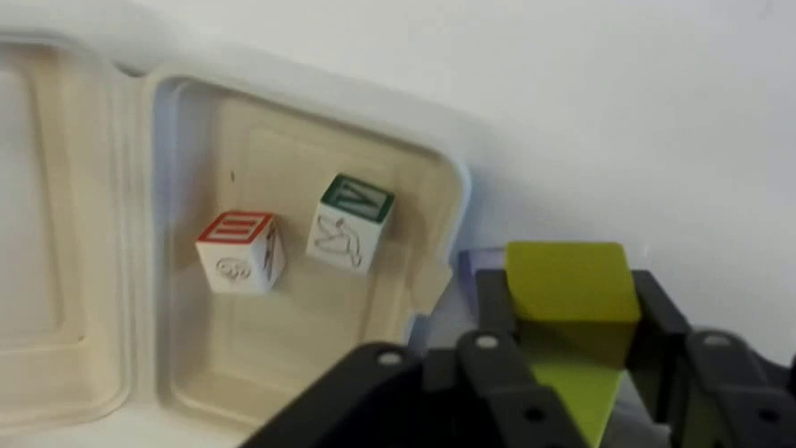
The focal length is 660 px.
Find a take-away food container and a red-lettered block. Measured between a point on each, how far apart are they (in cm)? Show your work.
Take-away food container: at (56, 167), depth ≈ 33.2 cm
Red-lettered block: at (239, 241), depth ≈ 31.5 cm
Gap across the image ≈ 10.4 cm
Depth gap = 33.2 − 31.5 = 1.7 cm
Total distance = √(gap across the image² + depth gap²) = √(10.4² + 1.7²) = 10.5 cm
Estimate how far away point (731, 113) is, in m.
0.273
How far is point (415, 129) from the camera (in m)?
0.300
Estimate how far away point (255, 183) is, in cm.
33.0
